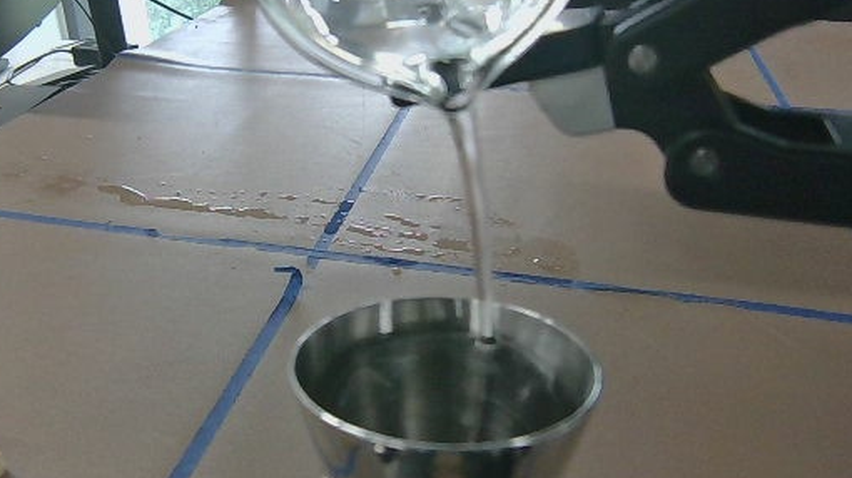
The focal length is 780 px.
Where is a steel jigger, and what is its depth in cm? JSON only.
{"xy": [445, 432], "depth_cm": 13.7}
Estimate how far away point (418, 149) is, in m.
0.745
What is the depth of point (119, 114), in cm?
84.0
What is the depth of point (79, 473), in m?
0.391
